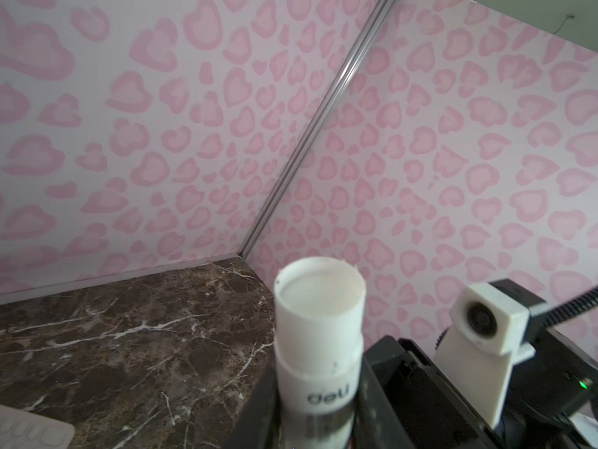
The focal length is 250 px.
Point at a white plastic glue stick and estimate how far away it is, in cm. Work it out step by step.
Position in the image: (318, 417)
Endpoints: (275, 353), (362, 353)
Size in pixels = 362 − 275 = 87 px
True size ≈ 2.4 cm
Distance = focal length × true size ÷ size in pixels = 250 × 2.4 ÷ 87 = 6.9 cm
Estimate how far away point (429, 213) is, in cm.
68.1
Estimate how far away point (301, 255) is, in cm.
84.8
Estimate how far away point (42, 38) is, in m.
0.304
